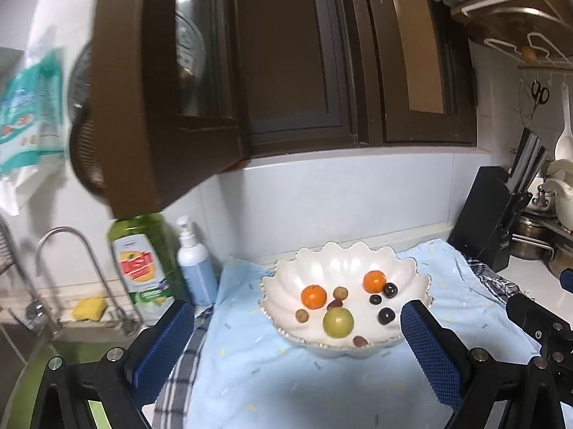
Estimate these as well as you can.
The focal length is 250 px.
<question>Given the green fruit at (338,322) and the light blue towel at (300,401), return the one farther from the camera.</question>
<answer>Between the green fruit at (338,322) and the light blue towel at (300,401), the greater distance from the camera belongs to the green fruit.</answer>
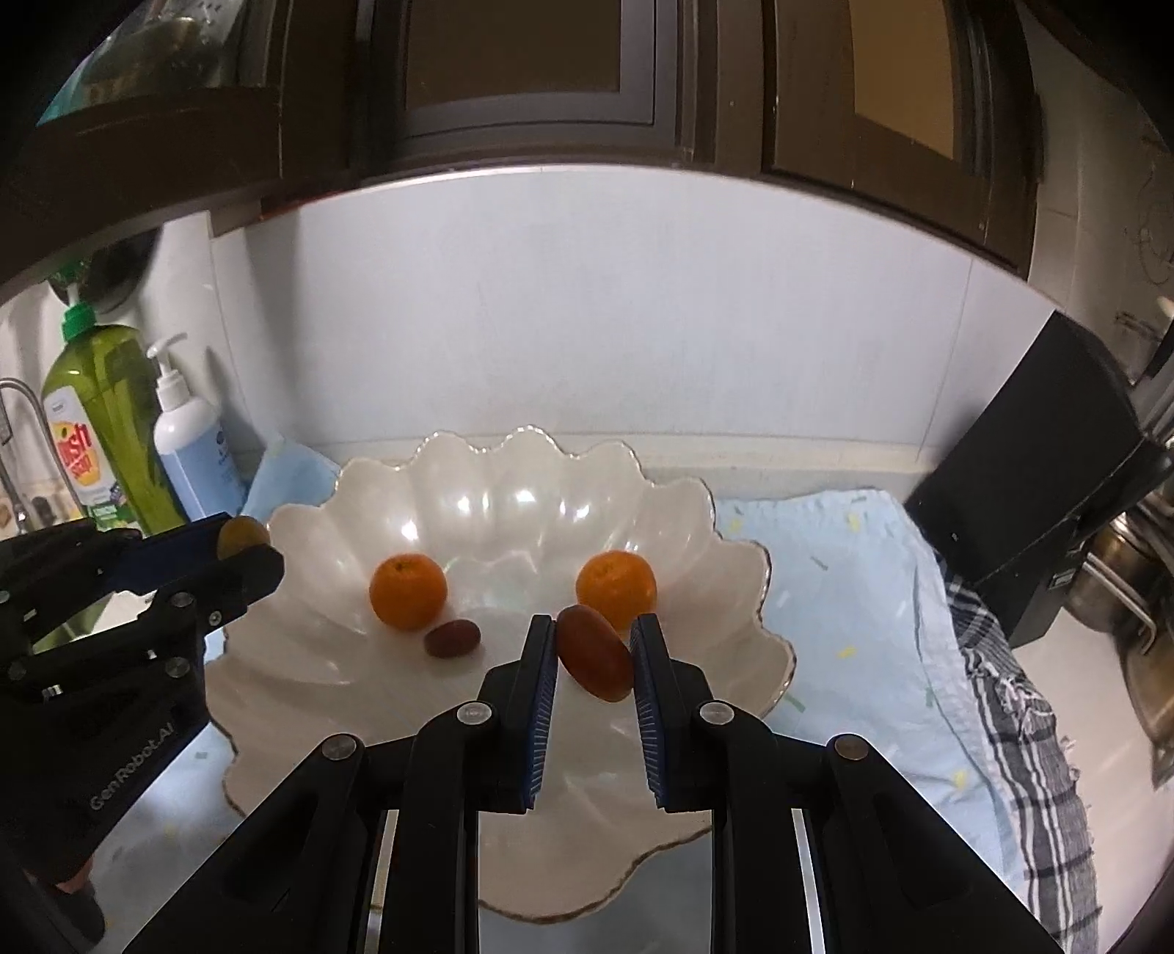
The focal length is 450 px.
<question>Given the blue cloth at (844,588) and the oblong reddish-brown fruit at (595,652), return the one farther from the camera.</question>
<answer>Between the blue cloth at (844,588) and the oblong reddish-brown fruit at (595,652), the greater distance from the camera belongs to the blue cloth.</answer>
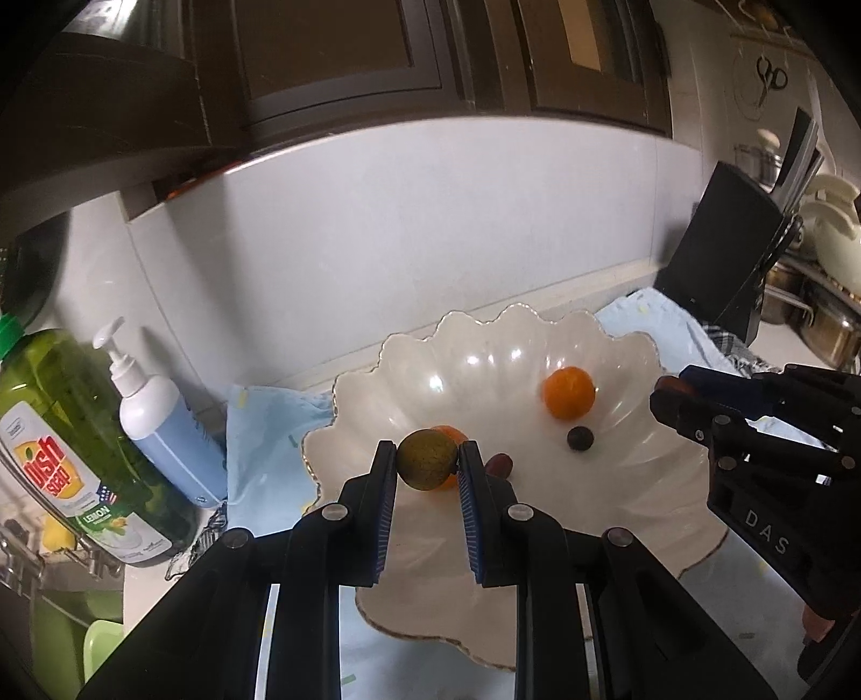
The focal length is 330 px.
<question>Given the white pump bottle at (156,426) and the round olive-green fruit at (427,459), return the one farther from the camera.</question>
<answer>Between the white pump bottle at (156,426) and the round olive-green fruit at (427,459), the greater distance from the camera belongs to the white pump bottle.</answer>
